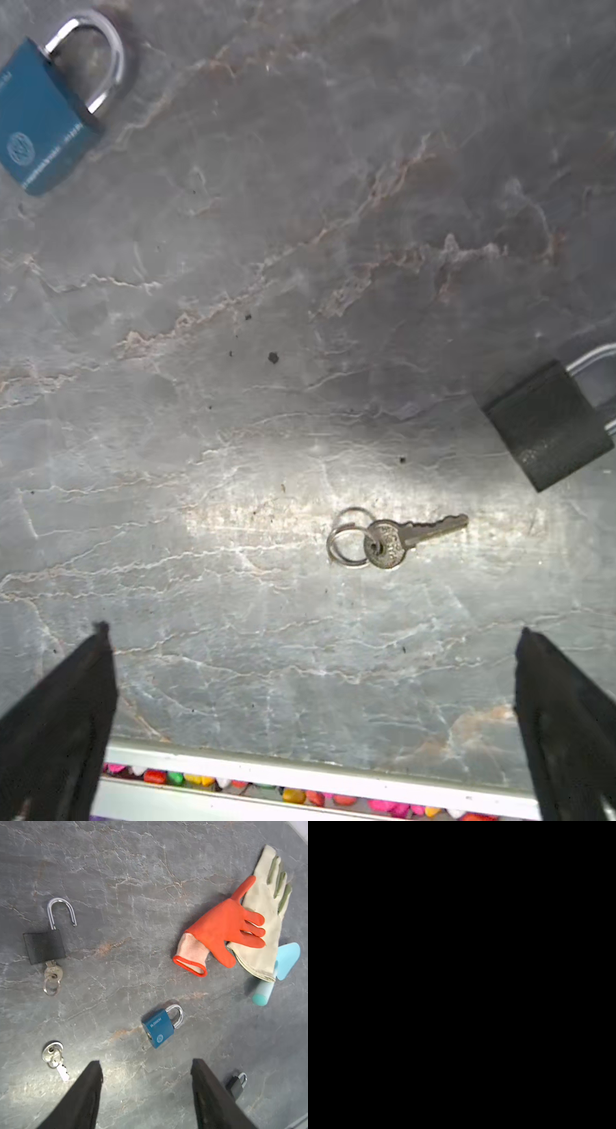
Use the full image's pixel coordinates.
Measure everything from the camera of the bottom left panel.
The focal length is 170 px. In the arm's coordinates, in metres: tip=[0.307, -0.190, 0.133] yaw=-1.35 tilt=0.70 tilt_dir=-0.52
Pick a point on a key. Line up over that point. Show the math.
Key: at (53, 973)
Going straight down, the gripper lands at: (89, 1023)
Offset right in the picture ≈ -0.038 m
Offset up in the picture ≈ 0.054 m
Picture right, in the arm's axes = (cos(yaw), sin(yaw)) = (cos(-1.35), sin(-1.35)) = (0.219, -0.976)
Picture up, in the arm's axes = (-sin(yaw), cos(yaw)) = (0.976, 0.219)
Move = offset right × picture right + offset up × picture up = -0.038 × (0.219, -0.976) + 0.054 × (0.976, 0.219) = (0.044, 0.049) m
New position = tip + move = (0.307, -0.190) + (0.044, 0.049) = (0.351, -0.141) m
Distance to move = √(0.044² + 0.049²) = 0.066 m
Already lined up (within 0.02 m)? 0.066 ≥ 0.02, so no
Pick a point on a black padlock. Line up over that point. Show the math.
Black padlock: at (45, 946)
Going straight down, the gripper lands at: (89, 1023)
Offset right in the picture ≈ -0.046 m
Offset up in the picture ≈ 0.078 m
Picture right, in the arm's axes = (cos(yaw), sin(yaw)) = (cos(-1.35), sin(-1.35)) = (0.219, -0.976)
Picture up, in the arm's axes = (-sin(yaw), cos(yaw)) = (0.976, 0.219)
Move = offset right × picture right + offset up × picture up = -0.046 × (0.219, -0.976) + 0.078 × (0.976, 0.219) = (0.066, 0.062) m
New position = tip + move = (0.307, -0.190) + (0.066, 0.062) = (0.373, -0.128) m
Distance to move = √(0.066² + 0.062²) = 0.091 m
Already lined up (within 0.02 m)? 0.091 ≥ 0.02, so no
